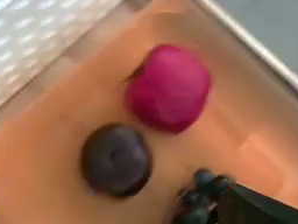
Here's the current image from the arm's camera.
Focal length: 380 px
Q1. how far is it the spot at x=104, y=88 to the dark plum near x=118, y=160
Reply in plain English.
A1. It comes to 84 mm.

Q2. From the camera's point of view, is the spot at x=163, y=76 more than 380 mm away? Answer yes or no.
A2. no

Q3. Can you see whether the dark plum near x=118, y=160 or the spot at x=113, y=76 is farther from the camera? Reply in plain English.
A3. The spot at x=113, y=76 is farther.

Q4. does the spot at x=207, y=19 exceed 480 mm in distance from the camera
Answer yes or no.
A4. no

Q5. Depth estimate for the spot at x=104, y=88, please. Reply in plain English.
A5. Estimated at 327 mm.

Q6. Tell me the distance between the camera and the spot at x=233, y=70. Reply in plain English.
A6. The camera is 319 mm from the spot at x=233, y=70.

